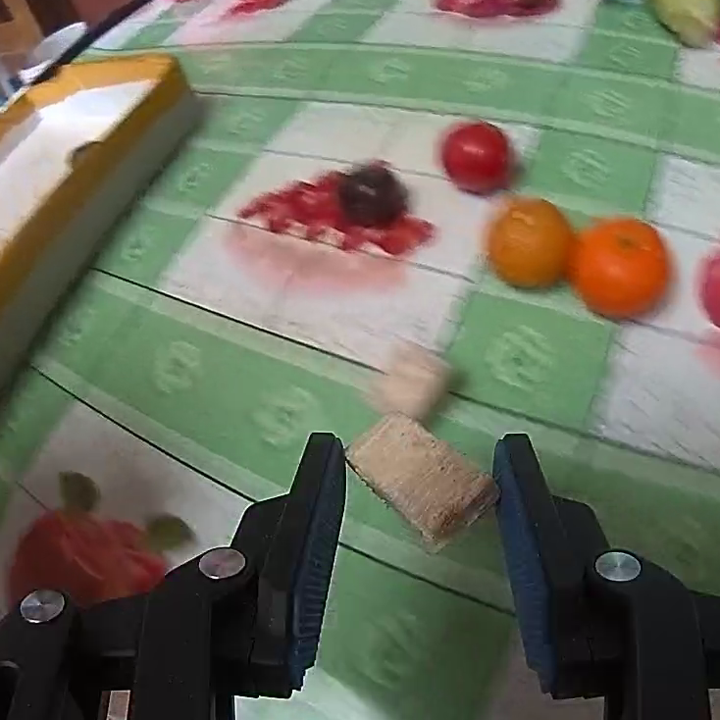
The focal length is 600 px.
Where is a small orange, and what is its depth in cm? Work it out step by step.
Pixel: (527, 235)
Opposite edges: (514, 286), (543, 200)
Apparent span = √((543 - 514)² + (286 - 200)²) = 91 px
True span ≈ 3.1 cm
Distance from the camera = focal length × true span / apparent span = 600 × 3.1 / 91 = 20.4 cm
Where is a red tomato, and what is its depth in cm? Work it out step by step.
Pixel: (478, 160)
Opposite edges: (440, 157), (512, 157)
Apparent span = 512 - 440 = 72 px
True span ≈ 2.9 cm
Distance from the camera = focal length × true span / apparent span = 600 × 2.9 / 72 = 24.2 cm
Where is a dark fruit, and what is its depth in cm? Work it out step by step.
Pixel: (375, 200)
Opposite edges: (338, 195), (407, 195)
Apparent span = 407 - 338 = 69 px
True span ≈ 2.8 cm
Distance from the camera = focal length × true span / apparent span = 600 × 2.8 / 69 = 24.3 cm
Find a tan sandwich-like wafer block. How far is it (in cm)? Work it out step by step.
Pixel: (418, 474)
Opposite edges: (373, 427), (470, 522)
Apparent span = √((470 - 373)² + (522 - 427)²) = 136 px
True span ≈ 2.6 cm
Distance from the camera = focal length × true span / apparent span = 600 × 2.6 / 136 = 11.5 cm
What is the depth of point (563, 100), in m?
0.283
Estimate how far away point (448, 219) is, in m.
0.246
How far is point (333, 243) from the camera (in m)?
0.249
